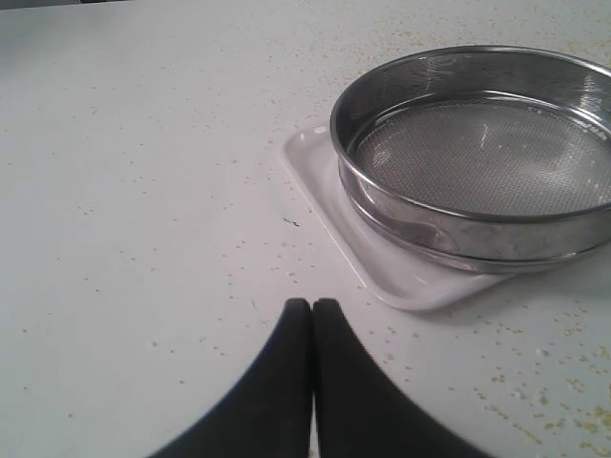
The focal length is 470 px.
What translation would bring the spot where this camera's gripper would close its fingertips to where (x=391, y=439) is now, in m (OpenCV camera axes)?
(0.010, -0.001, -0.057)

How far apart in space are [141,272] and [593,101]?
0.335 meters

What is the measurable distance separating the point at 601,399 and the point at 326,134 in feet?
0.859

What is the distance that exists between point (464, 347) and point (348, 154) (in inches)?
6.74

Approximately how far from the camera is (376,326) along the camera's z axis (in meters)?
0.264

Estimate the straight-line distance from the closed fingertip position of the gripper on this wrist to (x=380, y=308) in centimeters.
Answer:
16.0

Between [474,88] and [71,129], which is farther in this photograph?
[71,129]

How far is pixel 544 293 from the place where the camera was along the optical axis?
0.895 ft

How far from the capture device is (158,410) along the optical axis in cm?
23.8

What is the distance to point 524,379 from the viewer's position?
237mm

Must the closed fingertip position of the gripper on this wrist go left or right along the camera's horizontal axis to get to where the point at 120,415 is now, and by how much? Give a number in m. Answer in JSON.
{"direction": "left", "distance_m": 0.094}

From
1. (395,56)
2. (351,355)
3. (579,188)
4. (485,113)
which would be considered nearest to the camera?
(351,355)

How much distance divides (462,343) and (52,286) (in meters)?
0.252

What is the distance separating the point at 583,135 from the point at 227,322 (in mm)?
290

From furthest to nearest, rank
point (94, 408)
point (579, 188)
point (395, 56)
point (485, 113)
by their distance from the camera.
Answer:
point (395, 56)
point (485, 113)
point (579, 188)
point (94, 408)

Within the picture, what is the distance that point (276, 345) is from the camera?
0.091m

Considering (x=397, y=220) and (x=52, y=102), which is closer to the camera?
(x=397, y=220)

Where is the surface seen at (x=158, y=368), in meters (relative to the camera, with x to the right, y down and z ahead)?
(-0.078, 0.087, 0.255)

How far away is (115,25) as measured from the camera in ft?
2.013

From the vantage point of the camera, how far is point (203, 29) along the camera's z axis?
585 millimetres

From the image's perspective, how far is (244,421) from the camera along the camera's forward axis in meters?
0.067

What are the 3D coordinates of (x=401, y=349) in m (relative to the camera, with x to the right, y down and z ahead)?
(0.052, 0.076, 0.253)

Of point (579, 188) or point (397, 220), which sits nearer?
point (397, 220)

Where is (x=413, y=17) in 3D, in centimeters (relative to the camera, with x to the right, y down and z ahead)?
(12.9, -22.6, 56.0)

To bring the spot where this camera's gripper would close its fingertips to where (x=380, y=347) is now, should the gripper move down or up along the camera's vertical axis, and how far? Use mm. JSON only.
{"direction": "down", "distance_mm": 44}

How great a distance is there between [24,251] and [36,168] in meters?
0.100

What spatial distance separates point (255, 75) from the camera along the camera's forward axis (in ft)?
1.609
